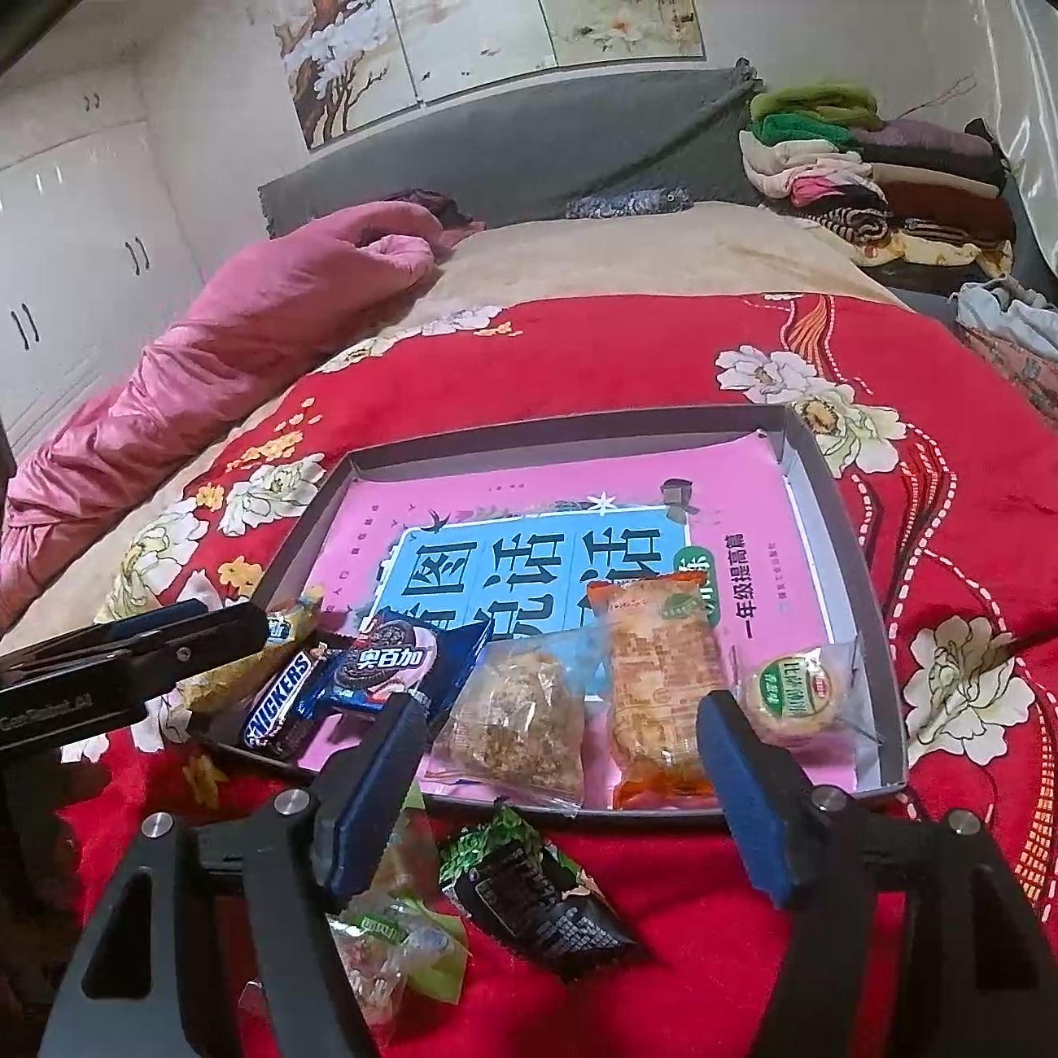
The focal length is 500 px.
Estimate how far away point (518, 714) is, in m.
0.15
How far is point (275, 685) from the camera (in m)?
0.21
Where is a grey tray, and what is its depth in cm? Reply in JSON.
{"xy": [831, 521], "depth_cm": 21.1}
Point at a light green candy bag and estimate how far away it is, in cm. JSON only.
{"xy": [398, 942], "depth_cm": 11.7}
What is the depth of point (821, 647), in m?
0.16
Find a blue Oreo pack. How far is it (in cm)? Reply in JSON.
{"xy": [387, 668], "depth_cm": 19.6}
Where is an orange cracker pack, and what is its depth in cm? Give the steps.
Location: (657, 676)
Edges: (610, 695), (727, 682)
Size in the image = √((727 - 610)² + (695 - 682)²) = 118 px
True size ≈ 4.1 cm
Distance = focal length × true size / size in the image = 500 × 4.1 / 118 = 17.4 cm
